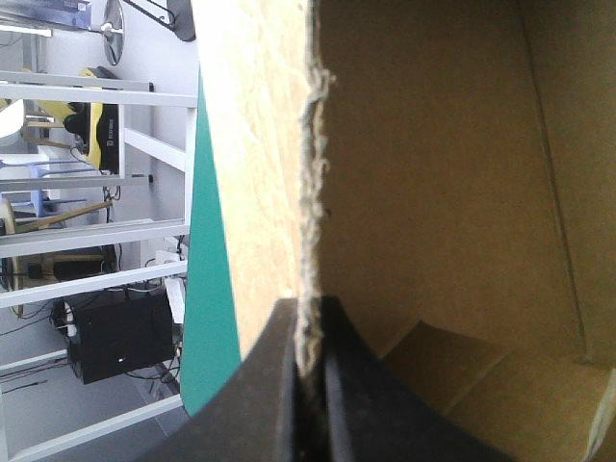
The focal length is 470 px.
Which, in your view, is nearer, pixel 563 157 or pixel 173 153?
pixel 563 157

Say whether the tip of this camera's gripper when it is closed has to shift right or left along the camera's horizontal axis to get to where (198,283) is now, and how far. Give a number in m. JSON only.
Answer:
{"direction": "left", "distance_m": 0.142}

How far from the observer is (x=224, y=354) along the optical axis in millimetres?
594

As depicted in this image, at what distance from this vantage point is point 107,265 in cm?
335.2

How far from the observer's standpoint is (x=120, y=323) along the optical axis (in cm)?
221.6

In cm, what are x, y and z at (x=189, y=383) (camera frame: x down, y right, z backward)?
(25.9, -16.9, -70.3)

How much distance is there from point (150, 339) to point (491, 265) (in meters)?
2.362

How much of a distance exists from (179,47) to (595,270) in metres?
2.597

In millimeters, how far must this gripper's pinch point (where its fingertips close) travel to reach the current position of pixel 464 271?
82

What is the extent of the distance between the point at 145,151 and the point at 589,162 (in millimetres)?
2710

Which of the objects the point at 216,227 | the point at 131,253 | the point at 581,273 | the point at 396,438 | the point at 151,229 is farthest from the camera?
the point at 131,253

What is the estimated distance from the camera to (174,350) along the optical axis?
2.396 m

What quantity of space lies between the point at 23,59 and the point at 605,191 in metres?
4.429

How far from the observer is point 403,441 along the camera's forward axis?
0.201 feet

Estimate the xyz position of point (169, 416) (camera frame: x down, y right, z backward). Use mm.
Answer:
(989, -635, -2268)

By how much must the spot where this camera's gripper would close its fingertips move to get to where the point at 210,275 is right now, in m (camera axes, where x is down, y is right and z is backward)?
(0.055, -0.121, -0.483)

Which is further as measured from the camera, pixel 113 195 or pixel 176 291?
pixel 113 195

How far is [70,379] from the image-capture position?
2.529 metres

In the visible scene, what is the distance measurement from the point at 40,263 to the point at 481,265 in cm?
343.0

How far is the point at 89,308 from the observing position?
6.969ft

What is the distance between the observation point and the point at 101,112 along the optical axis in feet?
9.755

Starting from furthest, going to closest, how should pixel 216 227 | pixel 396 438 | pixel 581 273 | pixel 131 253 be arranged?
pixel 131 253, pixel 216 227, pixel 581 273, pixel 396 438

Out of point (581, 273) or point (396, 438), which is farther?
point (581, 273)

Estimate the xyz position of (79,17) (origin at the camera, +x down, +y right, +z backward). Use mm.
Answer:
(-1286, -1522, -3256)

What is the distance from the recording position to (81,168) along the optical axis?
3479mm

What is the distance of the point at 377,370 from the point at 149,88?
304.0cm

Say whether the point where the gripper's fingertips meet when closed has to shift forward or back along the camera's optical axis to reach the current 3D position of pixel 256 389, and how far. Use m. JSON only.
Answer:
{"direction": "back", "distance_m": 0.043}
